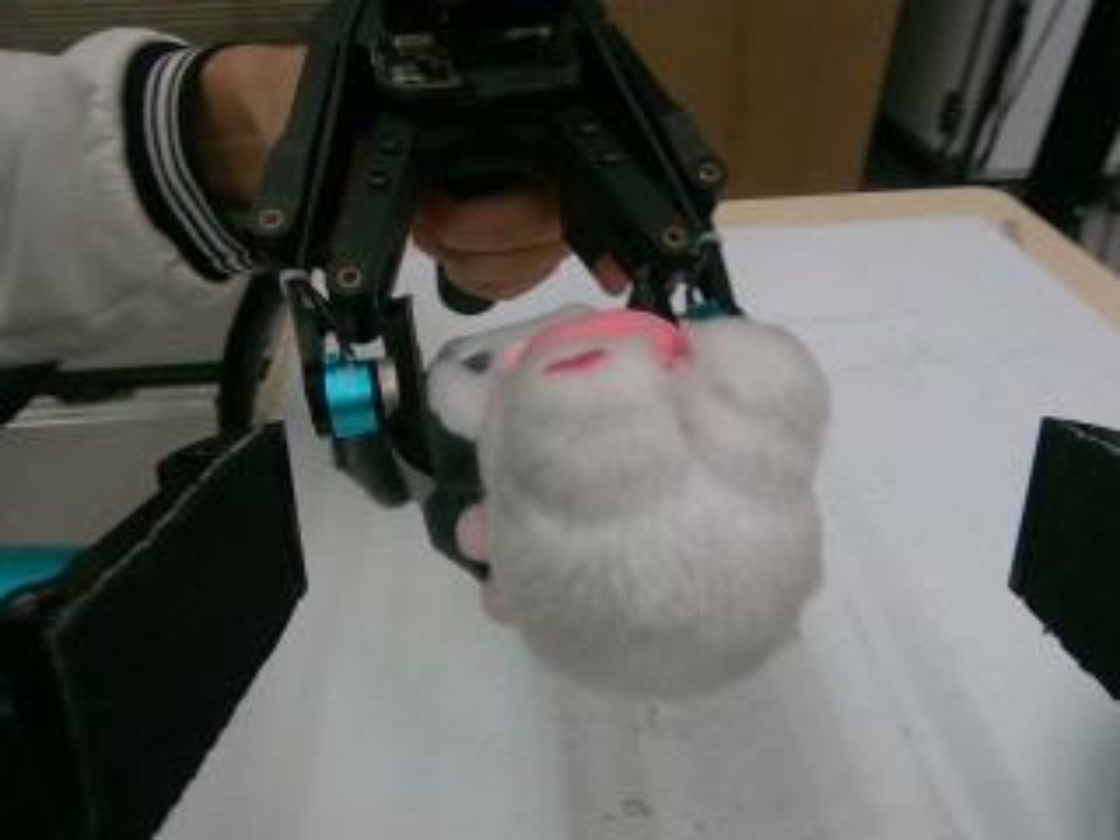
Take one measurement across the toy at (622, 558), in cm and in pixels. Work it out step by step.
True span: about 5.2 cm
Endpoints: (616, 693), (633, 312)
Span in pixels = sqrt((633 - 616)^2 + (693 - 312)^2) = 381 px
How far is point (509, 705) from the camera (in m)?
0.280
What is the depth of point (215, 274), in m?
0.284
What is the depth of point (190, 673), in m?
0.067
